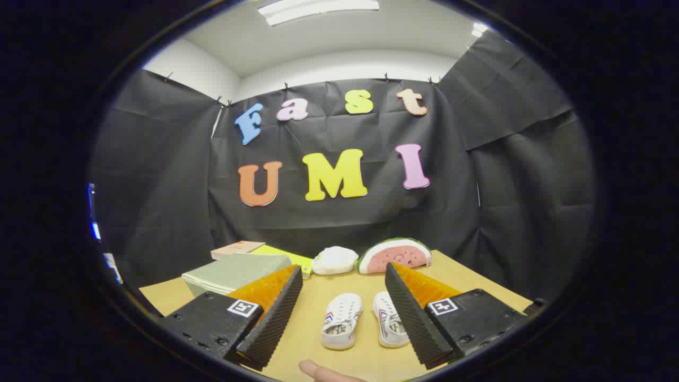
- Along the viewing direction, how far away is the spot at pixel 307,117?
- 99 centimeters.
- Please give distance of the spot at pixel 410,76 from the spot at pixel 365,258.
- 146 centimeters.
- Find the watermelon-slice cushion. Give the pixel, then the depth in centimeters.
- 395,254, 57 centimeters
